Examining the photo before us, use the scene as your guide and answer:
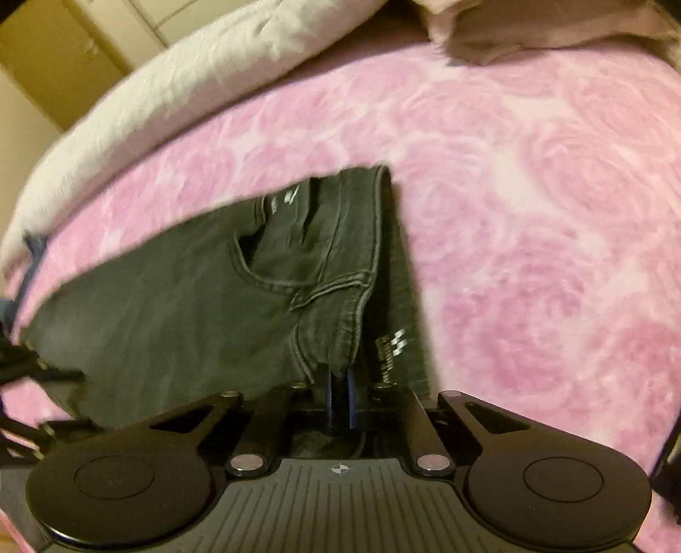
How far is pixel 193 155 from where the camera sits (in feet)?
1.424

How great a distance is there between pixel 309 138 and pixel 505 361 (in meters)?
0.315

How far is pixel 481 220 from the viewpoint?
23.3cm

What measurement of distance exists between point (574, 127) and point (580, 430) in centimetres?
28.4

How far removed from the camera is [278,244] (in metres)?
0.255

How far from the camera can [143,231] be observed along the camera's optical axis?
0.404 m

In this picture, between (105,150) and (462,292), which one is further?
(105,150)

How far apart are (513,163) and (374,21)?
413mm

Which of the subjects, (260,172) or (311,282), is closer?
(311,282)

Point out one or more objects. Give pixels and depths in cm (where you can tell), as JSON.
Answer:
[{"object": "pink rose-patterned blanket", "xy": [531, 204], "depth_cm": 22.0}, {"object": "crumpled mauve cloth", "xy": [531, 30]}]

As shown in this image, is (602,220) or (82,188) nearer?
(602,220)

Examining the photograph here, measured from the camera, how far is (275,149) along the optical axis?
36.2cm

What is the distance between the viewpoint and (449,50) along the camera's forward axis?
304mm

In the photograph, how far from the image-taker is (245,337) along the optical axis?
0.769ft

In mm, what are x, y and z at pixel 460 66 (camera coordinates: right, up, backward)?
(160, 294, -313)

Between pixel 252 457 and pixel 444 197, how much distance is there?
0.824ft

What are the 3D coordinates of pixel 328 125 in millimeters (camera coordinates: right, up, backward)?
(-9, 204, -347)

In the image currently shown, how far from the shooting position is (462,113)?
0.283m
